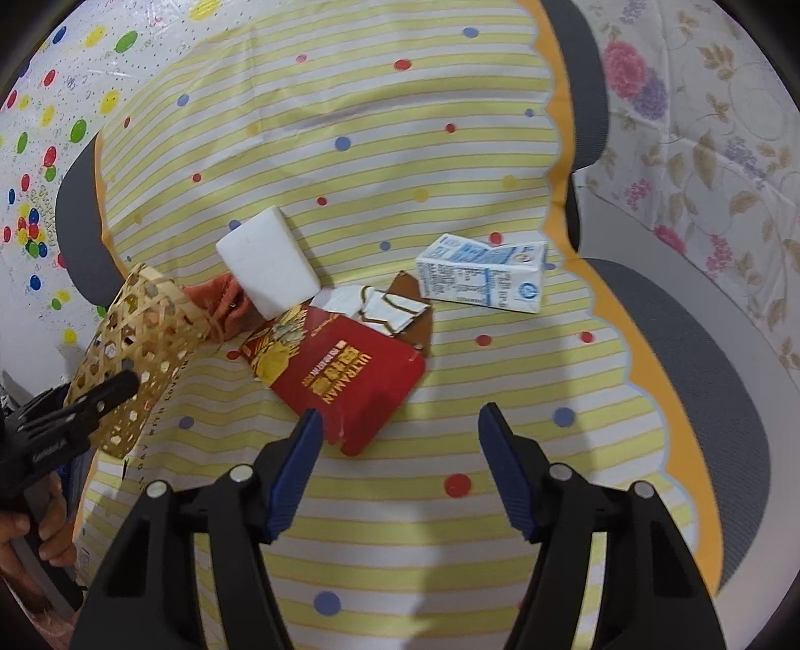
If you guide a person sharing the camera's view toward the white sponge by clock directions, with 12 straight ahead, is it closer to 3 o'clock or 9 o'clock? Format: JSON -> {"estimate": "9 o'clock"}
Suppose a haze effect is added that grows stronger toward the bottom of the picture; which of the white sponge or the red packet at column 345, row 380 looks hazier? Format: JSON -> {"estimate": "the red packet"}
